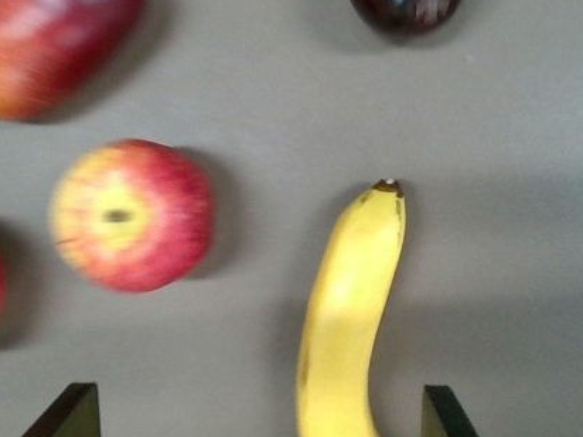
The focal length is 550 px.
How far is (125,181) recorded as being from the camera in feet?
0.798

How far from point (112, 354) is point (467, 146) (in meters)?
0.231

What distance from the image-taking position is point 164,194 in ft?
0.799

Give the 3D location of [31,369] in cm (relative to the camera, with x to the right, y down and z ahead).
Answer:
(-15.2, 8.9, 32.2)

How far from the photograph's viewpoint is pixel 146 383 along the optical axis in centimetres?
31.7

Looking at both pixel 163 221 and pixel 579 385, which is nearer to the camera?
pixel 163 221

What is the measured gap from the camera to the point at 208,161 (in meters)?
0.305

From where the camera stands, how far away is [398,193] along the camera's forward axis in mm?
270

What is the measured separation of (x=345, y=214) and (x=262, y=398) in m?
0.118

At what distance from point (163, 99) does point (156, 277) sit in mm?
108

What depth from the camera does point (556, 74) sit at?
0.285 meters

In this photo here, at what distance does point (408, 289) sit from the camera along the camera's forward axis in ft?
0.987

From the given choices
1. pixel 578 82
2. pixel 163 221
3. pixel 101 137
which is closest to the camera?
pixel 163 221

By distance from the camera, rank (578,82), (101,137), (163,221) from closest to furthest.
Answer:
(163,221) → (578,82) → (101,137)

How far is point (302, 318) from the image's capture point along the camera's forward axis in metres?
0.307

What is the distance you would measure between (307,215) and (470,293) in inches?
3.86

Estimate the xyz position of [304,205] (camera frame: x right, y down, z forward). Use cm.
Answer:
(0.7, -0.7, 30.2)

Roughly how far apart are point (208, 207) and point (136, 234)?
36mm

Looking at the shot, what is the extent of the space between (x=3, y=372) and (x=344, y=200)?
22.4cm

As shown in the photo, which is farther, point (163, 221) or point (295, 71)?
point (295, 71)

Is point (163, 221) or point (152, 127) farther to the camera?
point (152, 127)

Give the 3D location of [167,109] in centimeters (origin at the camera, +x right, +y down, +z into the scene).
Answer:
(-6.9, -6.1, 30.5)

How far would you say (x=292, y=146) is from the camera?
0.985 ft
